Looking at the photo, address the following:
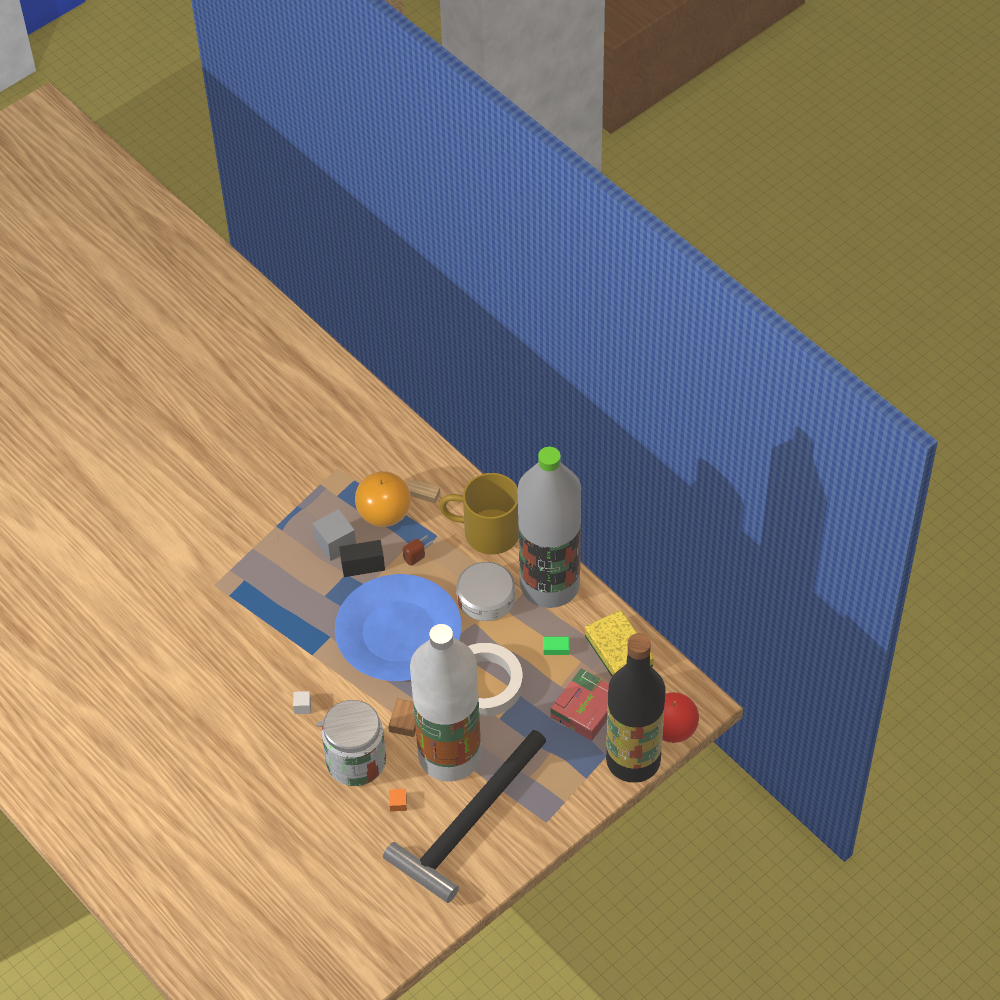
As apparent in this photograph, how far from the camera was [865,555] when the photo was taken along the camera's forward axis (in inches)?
143.16

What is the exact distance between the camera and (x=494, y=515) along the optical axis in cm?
369.9

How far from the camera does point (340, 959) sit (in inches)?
129.58

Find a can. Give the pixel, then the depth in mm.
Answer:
[486, 591], 3583 mm

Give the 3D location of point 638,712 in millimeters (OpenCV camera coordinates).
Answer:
(183, 280, 3285)

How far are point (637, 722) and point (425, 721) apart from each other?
283 millimetres

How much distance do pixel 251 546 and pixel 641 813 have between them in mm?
1045

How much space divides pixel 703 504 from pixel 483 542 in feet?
1.534

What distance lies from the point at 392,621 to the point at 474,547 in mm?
173

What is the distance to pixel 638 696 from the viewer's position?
327.1 centimetres

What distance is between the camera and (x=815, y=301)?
16.551 feet

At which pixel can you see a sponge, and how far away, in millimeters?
(611,640), 3541 millimeters

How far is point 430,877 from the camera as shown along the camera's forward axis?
3.329 m

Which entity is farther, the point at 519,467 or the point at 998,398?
the point at 998,398

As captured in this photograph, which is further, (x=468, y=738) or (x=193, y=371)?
(x=193, y=371)

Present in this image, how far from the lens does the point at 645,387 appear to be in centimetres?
387.6

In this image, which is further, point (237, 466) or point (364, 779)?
point (237, 466)

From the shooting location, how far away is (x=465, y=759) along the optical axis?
340.7 centimetres

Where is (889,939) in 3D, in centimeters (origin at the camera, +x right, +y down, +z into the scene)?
(66.1, 74.5, 422.4)
